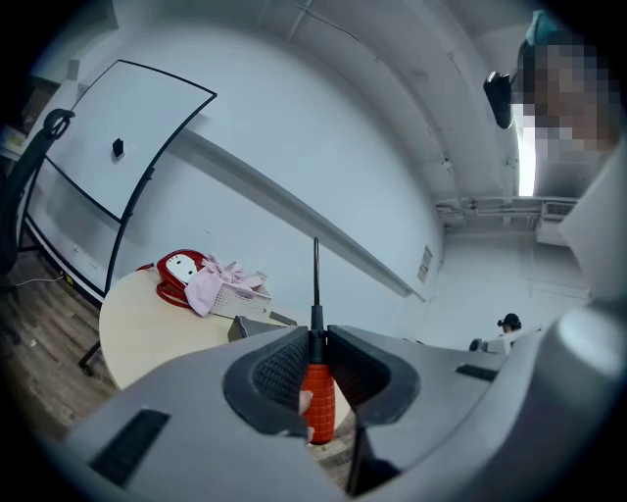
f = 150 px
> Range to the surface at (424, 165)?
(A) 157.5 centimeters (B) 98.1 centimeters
A
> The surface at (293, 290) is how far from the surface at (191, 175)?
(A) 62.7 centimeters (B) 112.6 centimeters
B
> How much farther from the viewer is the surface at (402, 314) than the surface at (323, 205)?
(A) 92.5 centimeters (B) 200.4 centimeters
A
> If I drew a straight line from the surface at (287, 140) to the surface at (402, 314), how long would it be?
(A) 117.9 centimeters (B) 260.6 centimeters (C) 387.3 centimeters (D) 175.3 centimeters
B
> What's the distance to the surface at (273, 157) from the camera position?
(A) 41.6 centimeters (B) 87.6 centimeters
B
